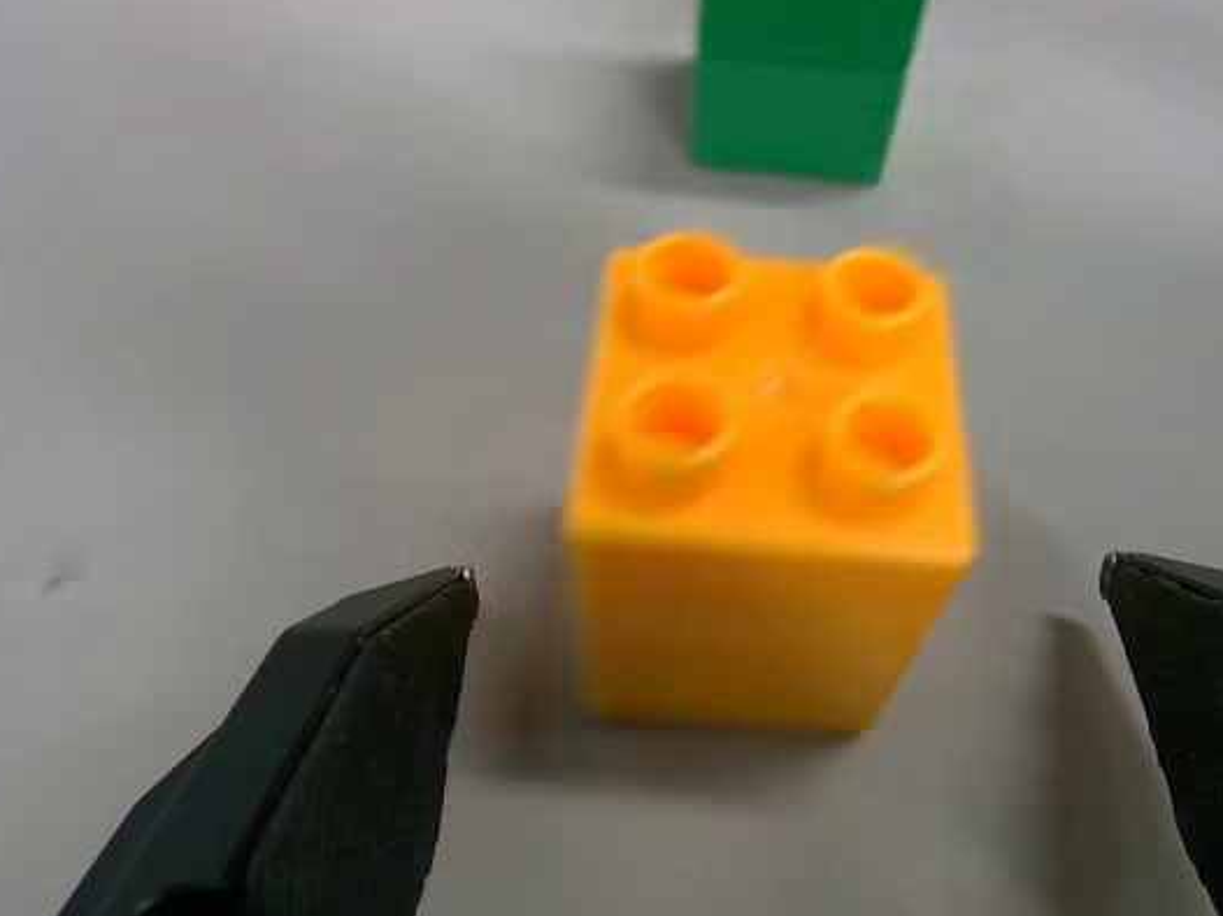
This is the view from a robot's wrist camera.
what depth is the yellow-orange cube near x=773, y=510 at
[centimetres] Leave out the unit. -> 7.2
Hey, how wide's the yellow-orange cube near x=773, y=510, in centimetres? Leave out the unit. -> 3.2
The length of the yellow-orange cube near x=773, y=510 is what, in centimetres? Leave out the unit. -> 4.7
